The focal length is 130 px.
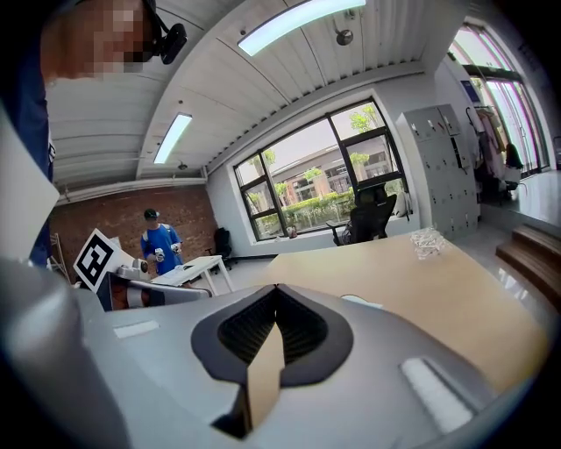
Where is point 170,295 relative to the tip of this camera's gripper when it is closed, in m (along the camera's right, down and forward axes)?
(-0.117, 0.033, 0.005)

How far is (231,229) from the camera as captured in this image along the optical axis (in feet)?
11.188

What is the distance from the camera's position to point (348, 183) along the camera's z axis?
224.8cm

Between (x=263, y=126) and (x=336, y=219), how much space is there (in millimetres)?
2333

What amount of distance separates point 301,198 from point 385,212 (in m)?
1.877

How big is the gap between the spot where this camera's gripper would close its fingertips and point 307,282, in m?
0.485

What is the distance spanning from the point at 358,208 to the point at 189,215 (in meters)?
3.584

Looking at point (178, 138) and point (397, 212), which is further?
point (397, 212)

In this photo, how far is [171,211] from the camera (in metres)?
2.599

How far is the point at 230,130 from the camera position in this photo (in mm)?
2147

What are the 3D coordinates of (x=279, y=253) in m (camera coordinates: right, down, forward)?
(-0.011, 0.752, 2.871)

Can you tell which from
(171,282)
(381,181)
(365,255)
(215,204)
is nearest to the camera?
(365,255)

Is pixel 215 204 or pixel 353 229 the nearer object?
pixel 353 229

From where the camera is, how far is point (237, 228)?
3.311 meters

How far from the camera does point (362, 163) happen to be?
201.3cm

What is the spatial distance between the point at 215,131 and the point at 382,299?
291.7cm

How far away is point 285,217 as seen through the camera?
2.989 metres

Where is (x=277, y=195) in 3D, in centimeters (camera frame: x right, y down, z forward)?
(-5.0, -52.0, 290.7)

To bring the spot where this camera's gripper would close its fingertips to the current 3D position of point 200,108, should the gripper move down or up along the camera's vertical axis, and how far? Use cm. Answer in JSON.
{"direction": "up", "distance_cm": 162.9}

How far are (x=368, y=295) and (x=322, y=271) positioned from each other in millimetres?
255

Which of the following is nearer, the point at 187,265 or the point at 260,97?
the point at 187,265

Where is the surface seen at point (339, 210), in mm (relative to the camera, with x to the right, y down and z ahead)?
(1184, -165, 2460)

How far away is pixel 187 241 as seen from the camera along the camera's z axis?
110.62 inches

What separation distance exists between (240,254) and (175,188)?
2.420 meters

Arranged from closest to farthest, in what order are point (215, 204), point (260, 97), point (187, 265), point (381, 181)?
point (187, 265) → point (260, 97) → point (381, 181) → point (215, 204)

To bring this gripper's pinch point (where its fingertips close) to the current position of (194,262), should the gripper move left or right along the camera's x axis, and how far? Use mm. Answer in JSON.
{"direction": "left", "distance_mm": 1064}

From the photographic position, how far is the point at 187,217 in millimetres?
2934
